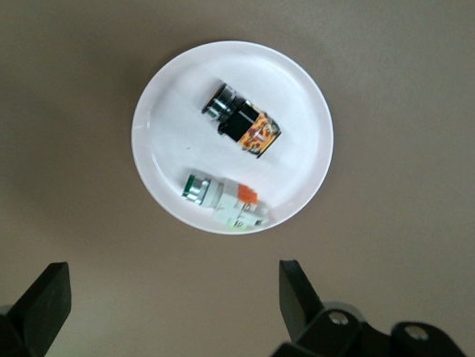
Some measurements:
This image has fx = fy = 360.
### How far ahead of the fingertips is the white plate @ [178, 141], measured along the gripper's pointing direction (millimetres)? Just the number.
190

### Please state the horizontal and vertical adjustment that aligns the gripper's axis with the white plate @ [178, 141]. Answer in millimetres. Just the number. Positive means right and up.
(-6, 35)

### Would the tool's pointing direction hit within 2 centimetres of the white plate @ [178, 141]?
No.

